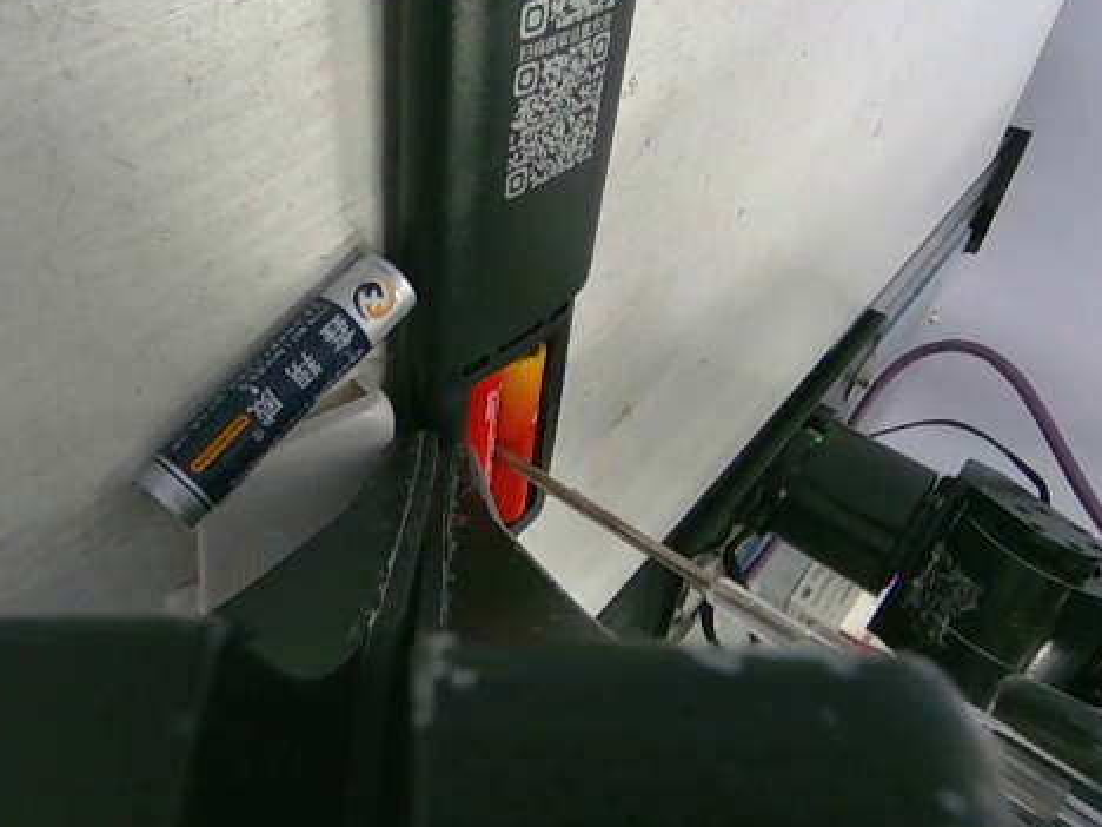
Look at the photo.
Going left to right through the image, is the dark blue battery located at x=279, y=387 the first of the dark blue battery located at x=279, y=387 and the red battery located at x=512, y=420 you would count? yes
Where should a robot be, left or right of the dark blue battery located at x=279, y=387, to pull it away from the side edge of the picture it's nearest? right
